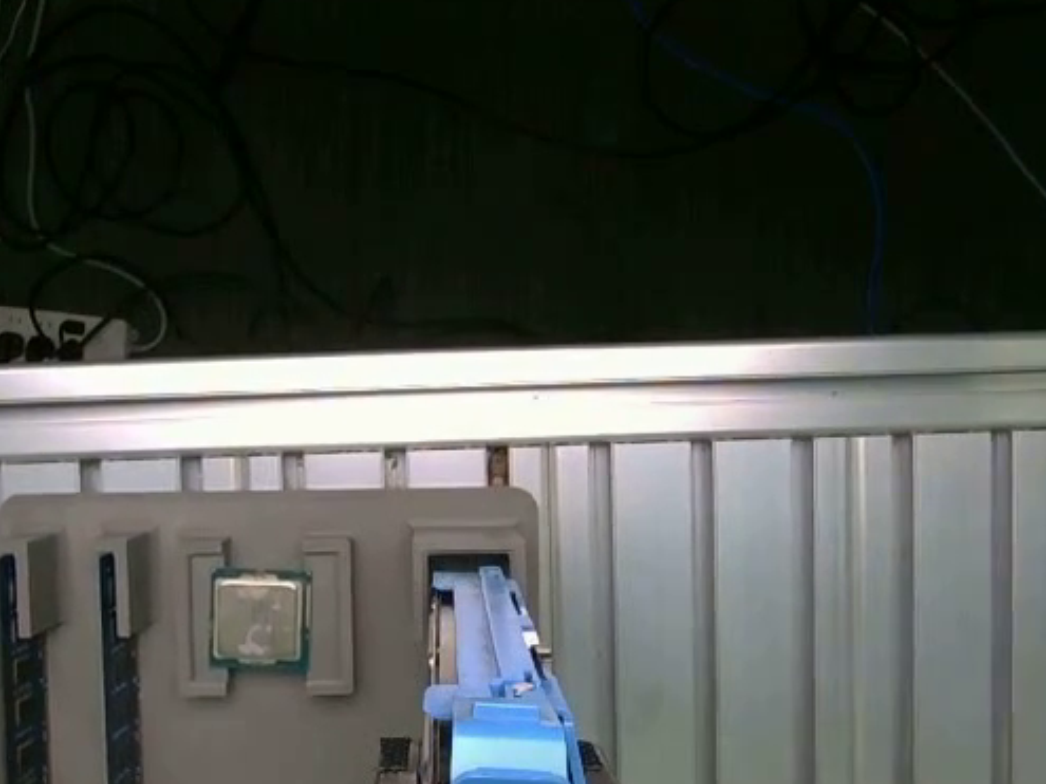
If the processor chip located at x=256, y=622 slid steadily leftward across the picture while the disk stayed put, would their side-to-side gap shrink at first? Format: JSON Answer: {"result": "no"}
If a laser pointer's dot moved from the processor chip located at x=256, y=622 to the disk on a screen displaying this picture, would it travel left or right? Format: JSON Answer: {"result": "right"}
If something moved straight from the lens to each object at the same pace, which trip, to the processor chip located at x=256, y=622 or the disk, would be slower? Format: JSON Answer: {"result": "the processor chip"}
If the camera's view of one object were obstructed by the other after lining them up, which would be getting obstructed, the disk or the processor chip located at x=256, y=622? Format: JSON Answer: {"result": "the processor chip"}
